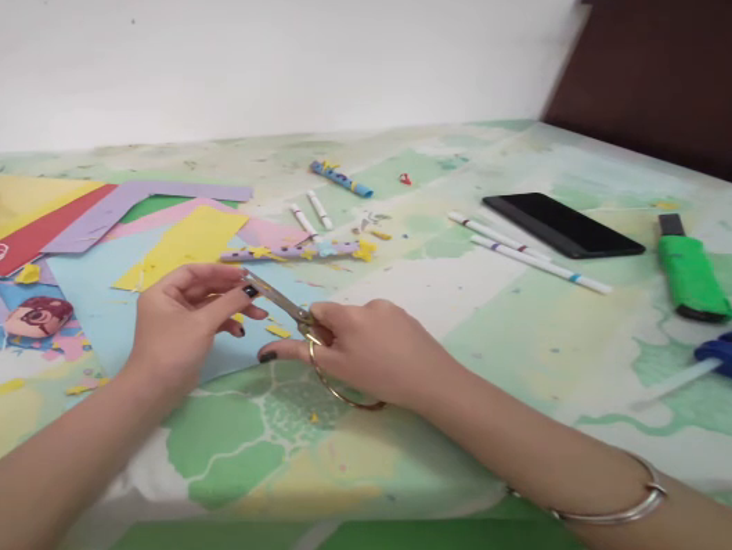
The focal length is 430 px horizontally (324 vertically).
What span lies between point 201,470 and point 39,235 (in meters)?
0.407

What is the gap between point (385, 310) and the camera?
31.5 cm

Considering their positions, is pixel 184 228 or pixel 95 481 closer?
pixel 95 481

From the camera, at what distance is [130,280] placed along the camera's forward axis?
0.392 metres

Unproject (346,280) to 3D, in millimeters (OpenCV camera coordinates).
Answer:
(-21, 7, 452)

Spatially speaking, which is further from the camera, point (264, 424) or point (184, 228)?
point (184, 228)

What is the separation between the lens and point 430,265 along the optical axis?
49.2 cm

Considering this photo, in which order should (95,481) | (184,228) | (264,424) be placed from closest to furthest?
(95,481)
(264,424)
(184,228)

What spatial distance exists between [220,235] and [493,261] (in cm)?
28.9

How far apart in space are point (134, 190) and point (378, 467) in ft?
1.834

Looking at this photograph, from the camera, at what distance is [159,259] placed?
43.1 centimetres

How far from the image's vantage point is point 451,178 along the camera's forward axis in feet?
2.318

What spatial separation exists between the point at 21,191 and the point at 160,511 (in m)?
0.633

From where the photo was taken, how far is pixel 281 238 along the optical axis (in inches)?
19.72

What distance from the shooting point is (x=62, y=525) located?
205 mm

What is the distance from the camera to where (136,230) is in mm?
481

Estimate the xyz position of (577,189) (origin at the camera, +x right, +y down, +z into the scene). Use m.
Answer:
(0.262, -0.154, 0.695)

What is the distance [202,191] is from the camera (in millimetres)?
602

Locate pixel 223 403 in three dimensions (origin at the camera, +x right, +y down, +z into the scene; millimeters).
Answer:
(-98, 120, 302)

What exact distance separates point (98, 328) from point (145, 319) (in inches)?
4.64

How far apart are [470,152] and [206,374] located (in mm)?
688

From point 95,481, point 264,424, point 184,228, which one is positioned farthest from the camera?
point 184,228

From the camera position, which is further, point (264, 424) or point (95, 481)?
point (264, 424)
